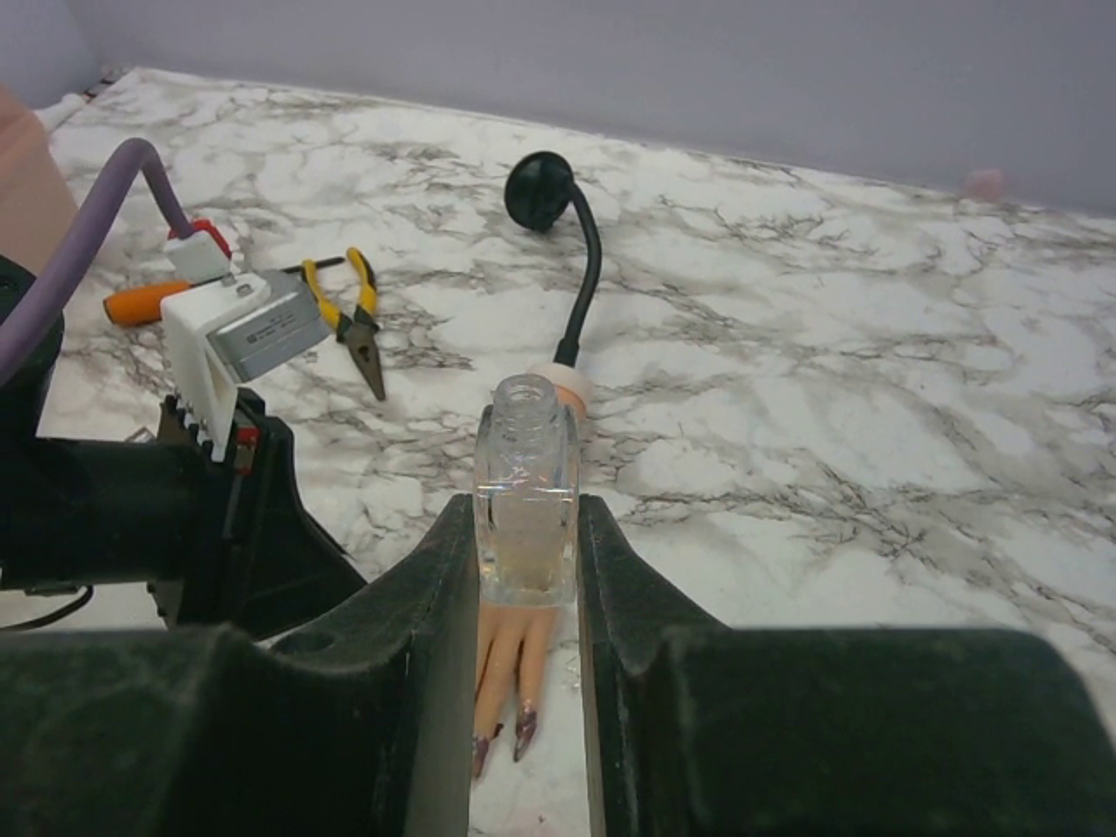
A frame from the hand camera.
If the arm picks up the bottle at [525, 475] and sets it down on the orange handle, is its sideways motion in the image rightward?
no
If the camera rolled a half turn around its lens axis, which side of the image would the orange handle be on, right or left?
right
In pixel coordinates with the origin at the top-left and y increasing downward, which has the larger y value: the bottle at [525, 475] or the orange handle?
the bottle
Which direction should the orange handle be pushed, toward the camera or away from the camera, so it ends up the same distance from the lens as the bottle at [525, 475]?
toward the camera
